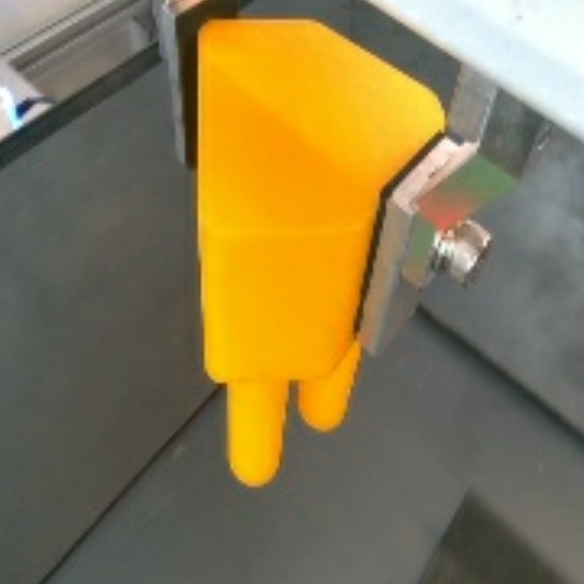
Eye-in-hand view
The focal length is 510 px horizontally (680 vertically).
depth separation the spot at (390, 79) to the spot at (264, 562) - 0.25 m
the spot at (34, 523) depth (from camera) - 0.36 m
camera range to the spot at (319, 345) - 0.12 m
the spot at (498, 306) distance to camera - 0.49 m
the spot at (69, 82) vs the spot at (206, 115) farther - The spot at (69, 82)
